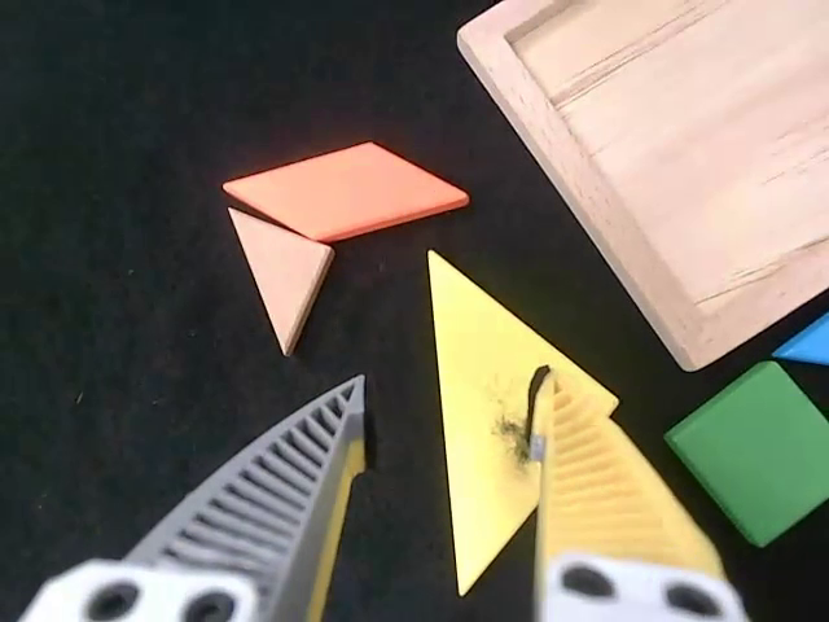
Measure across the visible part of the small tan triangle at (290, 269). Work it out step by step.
Actual size: about 2.6 cm
Endpoints: (255, 283), (333, 253)
Apparent size = sqrt((333 - 255)^2 + (283 - 253)^2) = 84 px
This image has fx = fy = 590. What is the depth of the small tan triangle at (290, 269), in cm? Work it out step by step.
Distance from the camera = focal length * actual size / apparent size = 590 * 2.6 / 84 = 18.3 cm
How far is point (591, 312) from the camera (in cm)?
17.3
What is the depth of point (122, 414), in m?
0.18
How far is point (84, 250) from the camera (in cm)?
18.9
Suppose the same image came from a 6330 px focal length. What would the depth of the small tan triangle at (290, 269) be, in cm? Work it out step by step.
Distance from the camera = focal length * actual size / apparent size = 6330 * 2.6 / 84 = 195.9 cm
